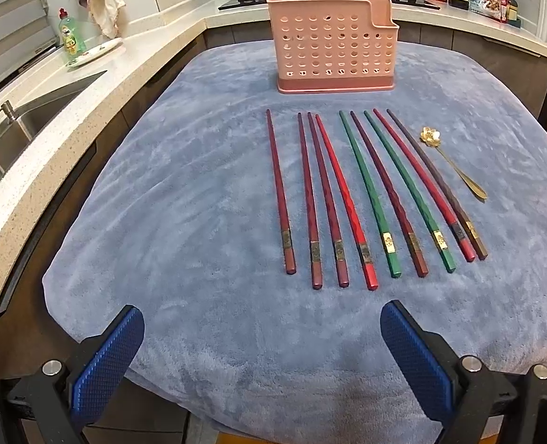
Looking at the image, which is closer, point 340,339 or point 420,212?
point 340,339

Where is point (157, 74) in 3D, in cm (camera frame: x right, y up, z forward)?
(-24.6, 31.7, 52.9)

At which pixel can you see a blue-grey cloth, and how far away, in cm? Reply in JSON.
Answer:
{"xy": [212, 206], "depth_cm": 27.5}

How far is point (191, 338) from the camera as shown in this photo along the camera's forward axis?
0.197 metres

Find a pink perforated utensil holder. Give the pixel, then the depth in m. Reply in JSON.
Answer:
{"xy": [332, 45], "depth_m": 0.342}

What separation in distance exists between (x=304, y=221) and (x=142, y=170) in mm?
209

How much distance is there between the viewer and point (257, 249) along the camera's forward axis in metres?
0.241

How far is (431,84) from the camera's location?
0.406 meters

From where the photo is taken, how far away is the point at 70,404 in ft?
0.169

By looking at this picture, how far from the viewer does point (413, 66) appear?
1.502ft

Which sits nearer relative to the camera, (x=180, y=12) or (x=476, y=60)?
(x=476, y=60)

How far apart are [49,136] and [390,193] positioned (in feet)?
1.529

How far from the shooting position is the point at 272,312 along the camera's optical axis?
206 millimetres

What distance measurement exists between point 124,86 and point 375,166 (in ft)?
1.417

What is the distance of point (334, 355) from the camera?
181 millimetres

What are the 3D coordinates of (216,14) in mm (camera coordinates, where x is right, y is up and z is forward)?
(-167, 636, 713)

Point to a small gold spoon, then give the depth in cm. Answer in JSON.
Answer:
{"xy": [455, 166], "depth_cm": 28.1}

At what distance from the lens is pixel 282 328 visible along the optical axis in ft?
0.649

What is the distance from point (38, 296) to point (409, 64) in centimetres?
71.6
